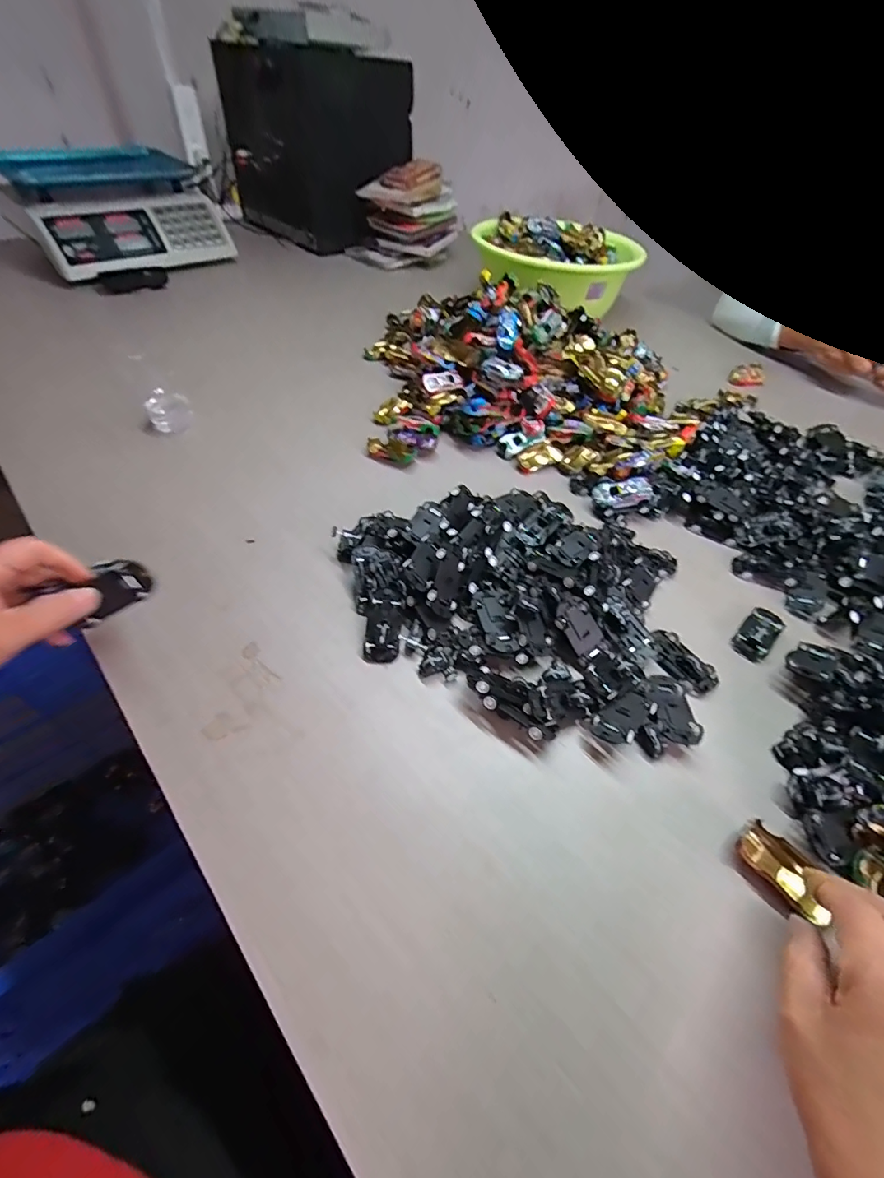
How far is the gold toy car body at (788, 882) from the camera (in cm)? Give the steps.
Opposite edges: (738, 835), (830, 919)
Actual span ≈ 8.0 cm
Apparent span = √((830 - 738)² + (919 - 835)²) = 125 px
Focal length ≈ 470 px
Depth = focal length · actual span / apparent span = 470 · 8.0 / 125 = 30.1 cm
